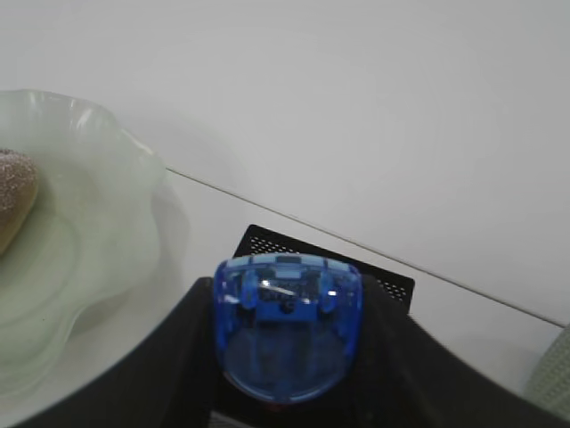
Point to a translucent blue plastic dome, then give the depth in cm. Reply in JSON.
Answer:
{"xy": [288, 325], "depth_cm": 10.7}

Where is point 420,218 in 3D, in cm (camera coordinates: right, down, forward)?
(10.2, 1.6, 33.1)

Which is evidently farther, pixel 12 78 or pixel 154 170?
pixel 12 78

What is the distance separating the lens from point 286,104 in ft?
1.332

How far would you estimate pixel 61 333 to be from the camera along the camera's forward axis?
222 mm

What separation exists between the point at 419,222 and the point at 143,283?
201 millimetres

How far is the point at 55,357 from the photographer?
20.2 cm

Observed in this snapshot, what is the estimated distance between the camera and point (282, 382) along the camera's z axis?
11.3 centimetres

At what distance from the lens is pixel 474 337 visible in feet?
0.901

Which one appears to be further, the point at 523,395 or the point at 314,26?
the point at 314,26

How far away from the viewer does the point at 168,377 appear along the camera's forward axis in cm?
7.2

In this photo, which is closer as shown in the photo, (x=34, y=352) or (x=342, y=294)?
(x=342, y=294)

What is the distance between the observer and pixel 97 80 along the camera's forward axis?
1.353 ft

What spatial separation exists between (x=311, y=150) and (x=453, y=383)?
309mm

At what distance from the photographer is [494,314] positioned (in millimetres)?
285

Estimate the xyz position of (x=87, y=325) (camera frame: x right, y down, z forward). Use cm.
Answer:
(-12.0, 7.8, 26.6)

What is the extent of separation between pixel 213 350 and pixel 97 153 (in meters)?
0.251

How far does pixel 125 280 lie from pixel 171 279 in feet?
0.111
